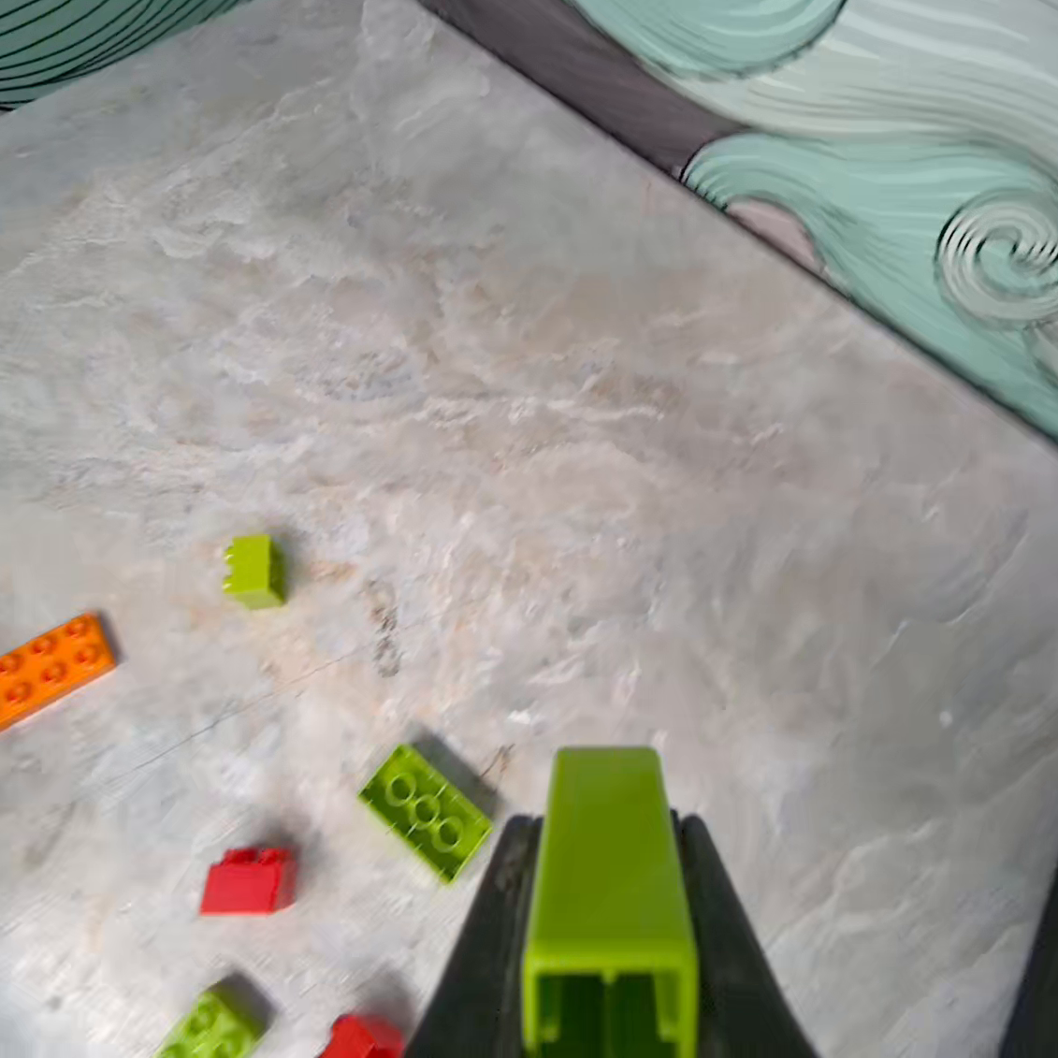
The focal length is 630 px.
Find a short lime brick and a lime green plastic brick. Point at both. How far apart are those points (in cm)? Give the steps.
Short lime brick: pixel (253, 557), depth ≈ 35.6 cm
Lime green plastic brick: pixel (608, 943), depth ≈ 6.3 cm
Gap across the image ≈ 19.6 cm
Depth gap = 35.6 - 6.3 = 29.3 cm
Total distance = sqrt(gap across the image^2 + depth gap^2) = sqrt(19.6^2 + 29.3^2) = 35.3 cm
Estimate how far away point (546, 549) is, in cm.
41.4
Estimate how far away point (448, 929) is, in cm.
32.2
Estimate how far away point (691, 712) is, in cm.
38.8
